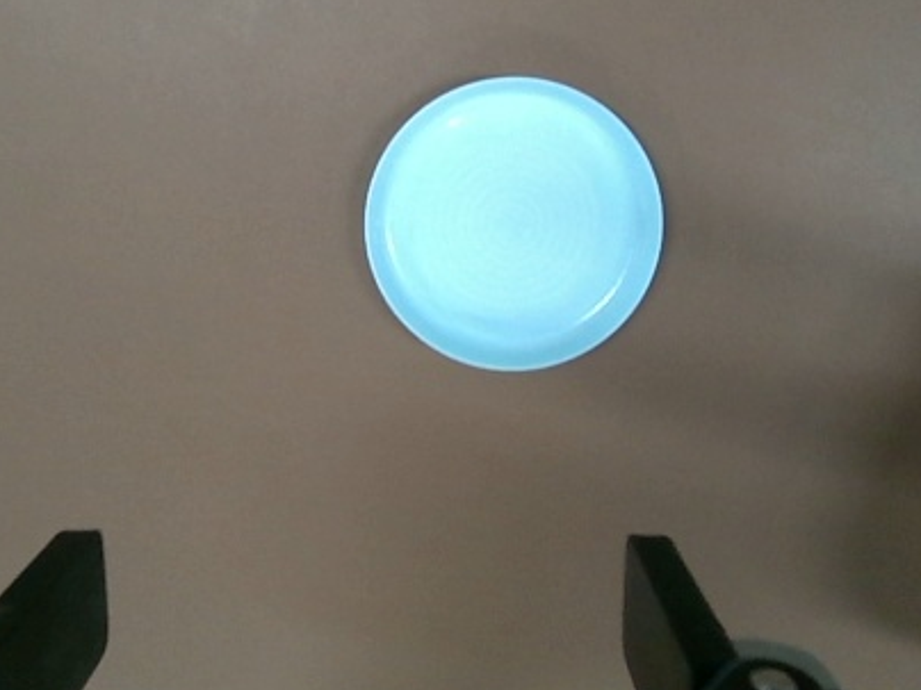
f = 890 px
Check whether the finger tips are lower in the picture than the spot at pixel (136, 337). yes
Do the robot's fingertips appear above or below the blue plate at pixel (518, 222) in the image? below
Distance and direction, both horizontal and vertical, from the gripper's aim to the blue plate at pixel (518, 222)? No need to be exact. 73 mm to the right, 45 mm up
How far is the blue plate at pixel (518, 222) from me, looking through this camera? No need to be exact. 567 mm
